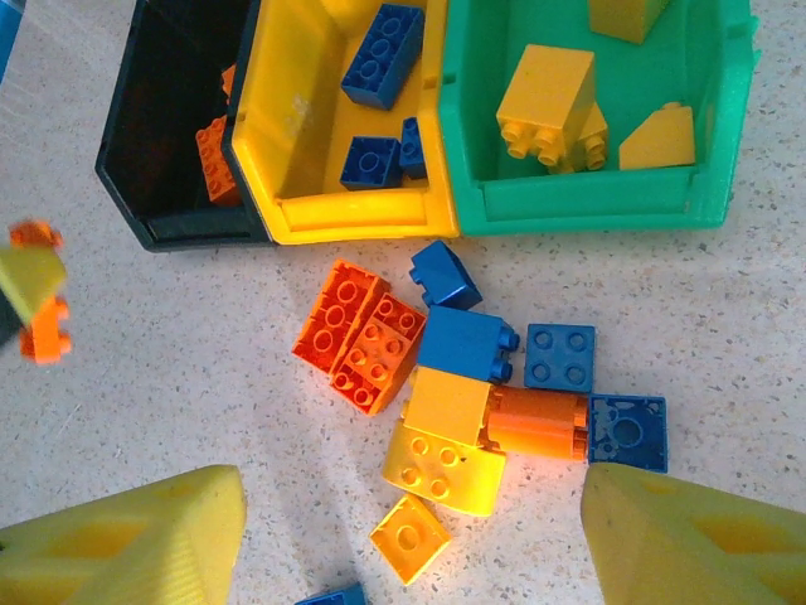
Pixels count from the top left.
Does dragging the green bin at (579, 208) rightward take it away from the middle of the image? yes
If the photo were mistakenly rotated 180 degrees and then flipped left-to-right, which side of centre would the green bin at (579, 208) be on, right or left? right
